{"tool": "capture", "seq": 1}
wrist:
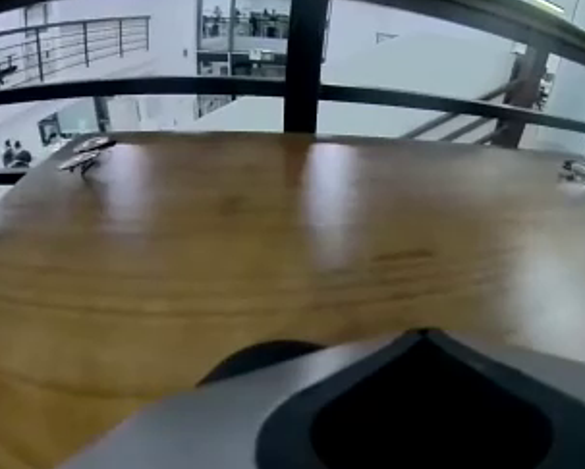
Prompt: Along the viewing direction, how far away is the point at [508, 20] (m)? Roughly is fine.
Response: About 0.33 metres.

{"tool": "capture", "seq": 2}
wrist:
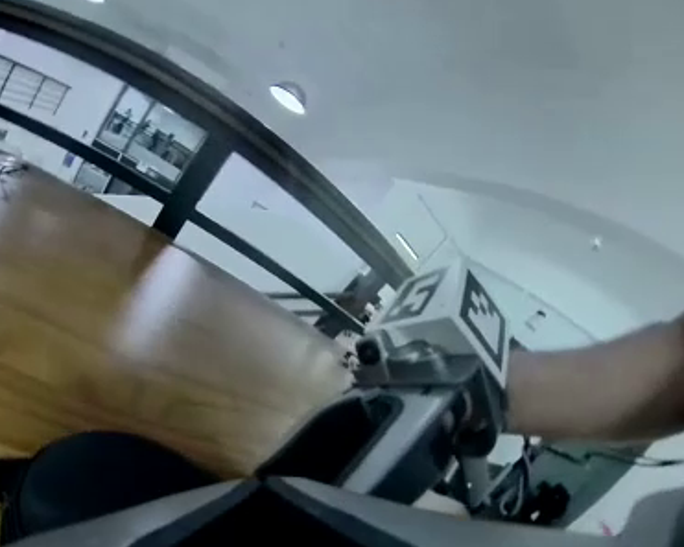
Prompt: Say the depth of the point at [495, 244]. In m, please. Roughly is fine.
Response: About 4.29 metres.

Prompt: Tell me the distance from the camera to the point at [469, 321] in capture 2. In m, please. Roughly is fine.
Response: About 0.16 metres.

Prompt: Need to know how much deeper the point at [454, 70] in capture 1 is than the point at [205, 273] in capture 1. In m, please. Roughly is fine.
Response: About 1.45 metres.

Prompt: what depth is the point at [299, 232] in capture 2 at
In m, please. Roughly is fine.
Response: About 2.33 metres.

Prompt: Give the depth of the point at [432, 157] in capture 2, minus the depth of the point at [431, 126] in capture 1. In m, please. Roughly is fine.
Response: 1.06 metres.

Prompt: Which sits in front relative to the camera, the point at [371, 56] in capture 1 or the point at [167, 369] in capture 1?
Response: The point at [167, 369] in capture 1.

